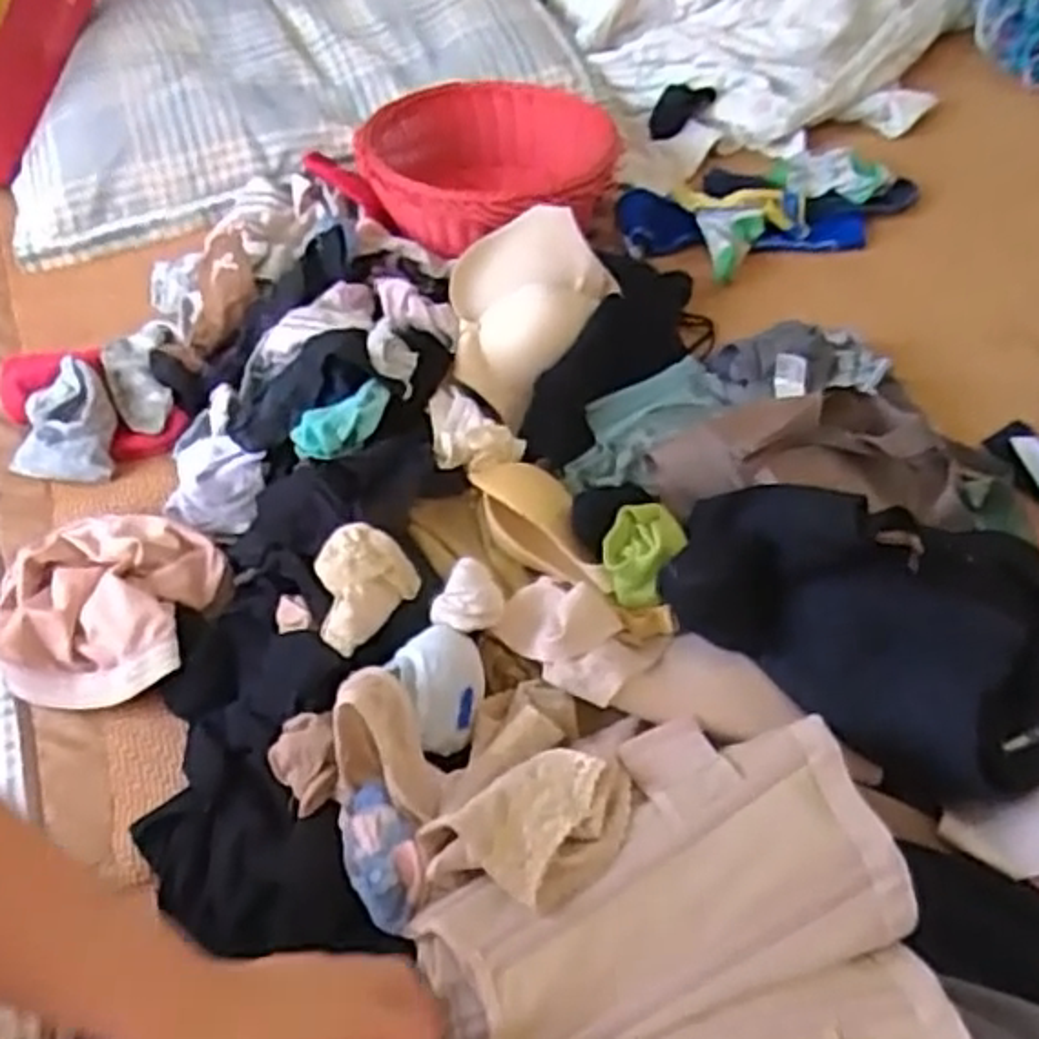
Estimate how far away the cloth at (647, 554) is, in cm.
75.1
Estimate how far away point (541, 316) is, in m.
0.900
